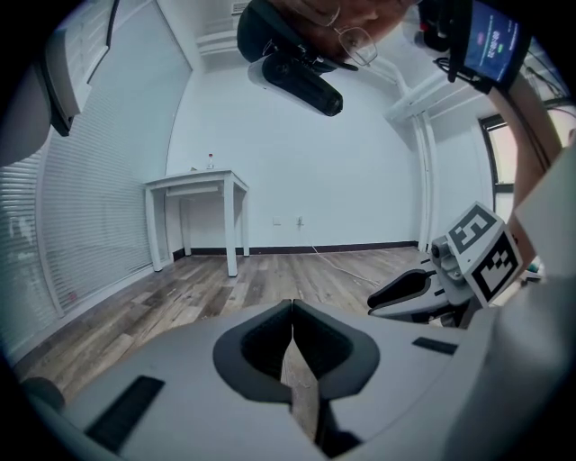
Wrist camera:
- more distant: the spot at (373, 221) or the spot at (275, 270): the spot at (373, 221)
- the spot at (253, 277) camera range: 0.92 m
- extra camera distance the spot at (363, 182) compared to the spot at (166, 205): 0.48 m
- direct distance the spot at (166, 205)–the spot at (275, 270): 1.26 m
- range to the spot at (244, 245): 1.42 m
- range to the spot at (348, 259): 1.30 m
